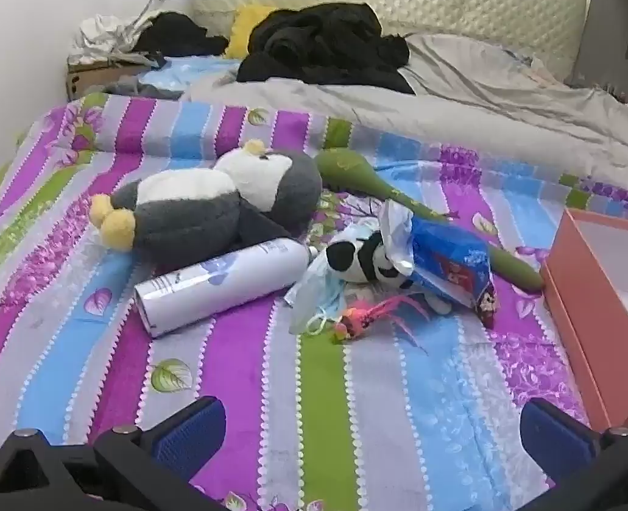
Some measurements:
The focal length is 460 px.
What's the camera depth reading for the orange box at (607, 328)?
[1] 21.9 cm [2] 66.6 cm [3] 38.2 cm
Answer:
[3] 38.2 cm
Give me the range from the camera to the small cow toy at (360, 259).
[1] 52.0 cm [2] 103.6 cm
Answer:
[1] 52.0 cm
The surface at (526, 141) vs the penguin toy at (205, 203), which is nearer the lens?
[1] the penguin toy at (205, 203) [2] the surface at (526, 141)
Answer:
[1] the penguin toy at (205, 203)
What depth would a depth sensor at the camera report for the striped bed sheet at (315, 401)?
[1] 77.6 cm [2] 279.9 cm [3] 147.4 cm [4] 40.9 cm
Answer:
[4] 40.9 cm
